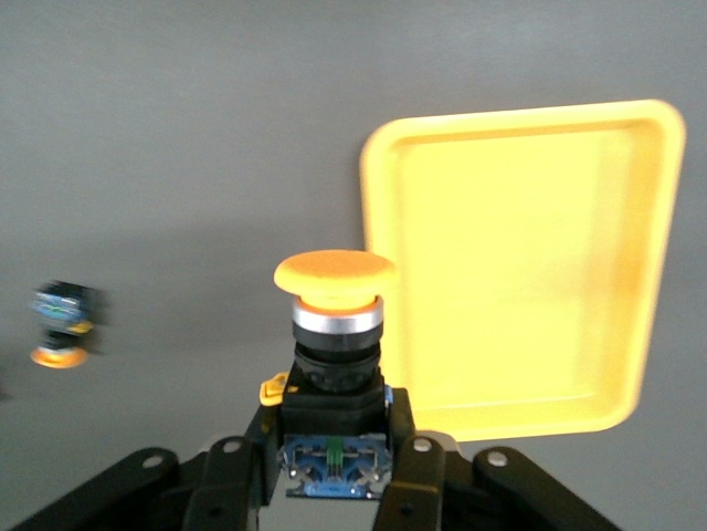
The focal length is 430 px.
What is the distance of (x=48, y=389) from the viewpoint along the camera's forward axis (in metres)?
0.47

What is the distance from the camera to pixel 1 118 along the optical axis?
36.9cm

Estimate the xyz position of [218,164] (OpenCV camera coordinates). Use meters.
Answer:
(-0.125, -0.092, 0.384)

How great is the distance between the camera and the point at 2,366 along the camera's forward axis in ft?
1.51

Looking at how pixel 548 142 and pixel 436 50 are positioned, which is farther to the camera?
pixel 548 142

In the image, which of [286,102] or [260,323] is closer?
[286,102]

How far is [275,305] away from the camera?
435 millimetres

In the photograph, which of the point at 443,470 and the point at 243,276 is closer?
the point at 443,470

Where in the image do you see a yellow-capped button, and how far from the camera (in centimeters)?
[335, 320], 12.5 centimeters

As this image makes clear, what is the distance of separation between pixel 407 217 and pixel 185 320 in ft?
0.82

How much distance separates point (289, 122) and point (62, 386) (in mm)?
385

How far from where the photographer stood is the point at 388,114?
36.9 centimetres

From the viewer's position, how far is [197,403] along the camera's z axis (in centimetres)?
47.7

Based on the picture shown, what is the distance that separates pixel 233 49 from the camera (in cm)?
35.1

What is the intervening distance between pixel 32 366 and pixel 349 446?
480mm

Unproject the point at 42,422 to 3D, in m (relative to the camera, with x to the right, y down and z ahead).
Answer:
(-0.360, 0.178, 0.486)

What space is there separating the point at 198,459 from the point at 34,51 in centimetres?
39.5

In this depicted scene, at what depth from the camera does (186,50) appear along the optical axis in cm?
35.0
